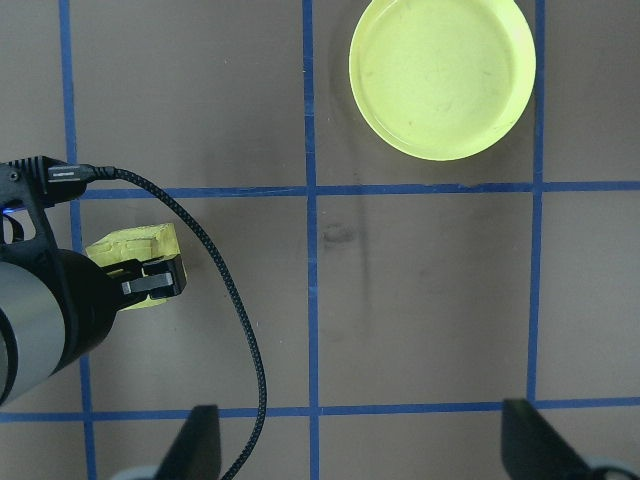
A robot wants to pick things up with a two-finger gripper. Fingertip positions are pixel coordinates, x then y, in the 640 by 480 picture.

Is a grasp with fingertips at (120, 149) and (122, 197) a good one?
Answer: Yes

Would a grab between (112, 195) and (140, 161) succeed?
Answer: Yes

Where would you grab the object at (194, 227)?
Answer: [[158, 211], [176, 187]]

